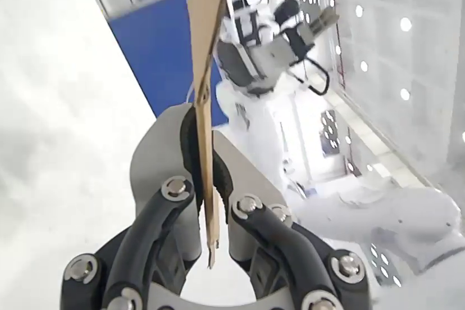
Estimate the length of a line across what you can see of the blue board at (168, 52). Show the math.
Actual size ≈ 37.6 cm
Edges: (146, 5), (187, 92)
Apparent size = √((187 - 146)² + (92 - 5)²) = 96 px
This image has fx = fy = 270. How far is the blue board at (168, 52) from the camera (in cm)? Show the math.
Distance = focal length · actual size / apparent size = 270 · 37.6 / 96 = 105.8 cm
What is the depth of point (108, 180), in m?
0.404
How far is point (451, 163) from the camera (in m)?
7.752
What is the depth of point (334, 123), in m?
9.461
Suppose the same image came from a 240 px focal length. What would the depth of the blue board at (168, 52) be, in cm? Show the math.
Distance = focal length · actual size / apparent size = 240 · 37.6 / 96 = 94.0 cm
